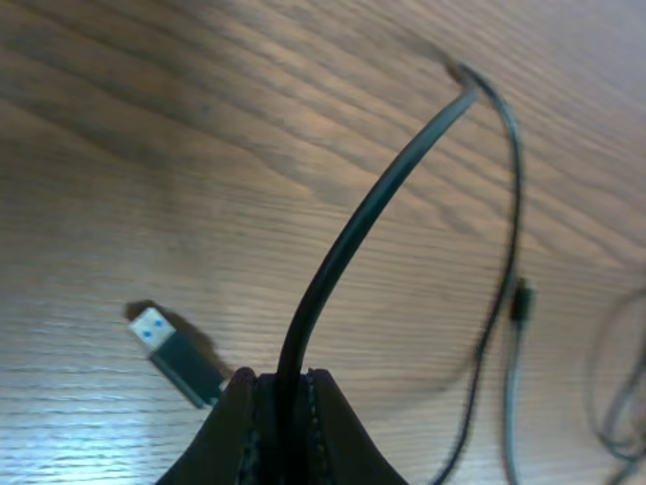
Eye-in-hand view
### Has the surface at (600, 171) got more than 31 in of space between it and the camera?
Nope

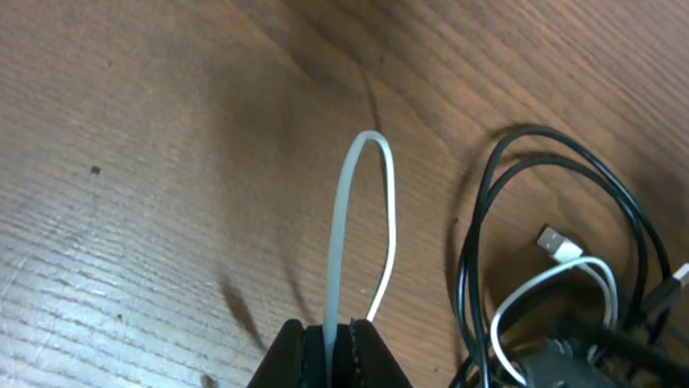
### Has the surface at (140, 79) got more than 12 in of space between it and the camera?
Nope

